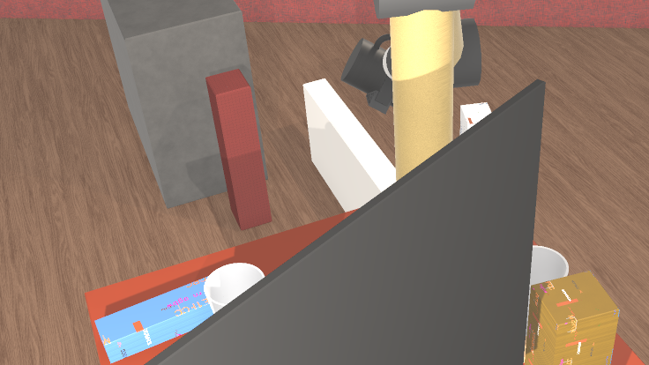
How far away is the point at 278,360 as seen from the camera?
576mm

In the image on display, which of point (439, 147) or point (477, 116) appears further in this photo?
point (477, 116)

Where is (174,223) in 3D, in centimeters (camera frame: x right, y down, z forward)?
(-48.9, 13.4, 284.3)

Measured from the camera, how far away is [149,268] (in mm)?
2679

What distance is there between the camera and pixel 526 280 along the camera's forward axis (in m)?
0.82

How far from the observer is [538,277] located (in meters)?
1.14

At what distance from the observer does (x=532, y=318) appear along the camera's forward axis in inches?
37.54

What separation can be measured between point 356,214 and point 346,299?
0.07m

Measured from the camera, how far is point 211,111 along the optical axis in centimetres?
275.8

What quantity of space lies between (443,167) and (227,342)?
20.9cm

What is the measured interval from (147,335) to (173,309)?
0.05 metres

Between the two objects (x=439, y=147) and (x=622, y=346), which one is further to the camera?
(x=622, y=346)

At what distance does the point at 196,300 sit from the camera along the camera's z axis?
118.0 cm

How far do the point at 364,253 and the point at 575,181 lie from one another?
2372 millimetres

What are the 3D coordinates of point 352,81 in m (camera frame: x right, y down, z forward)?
(0.044, -0.160, 1.381)

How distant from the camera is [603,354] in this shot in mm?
934
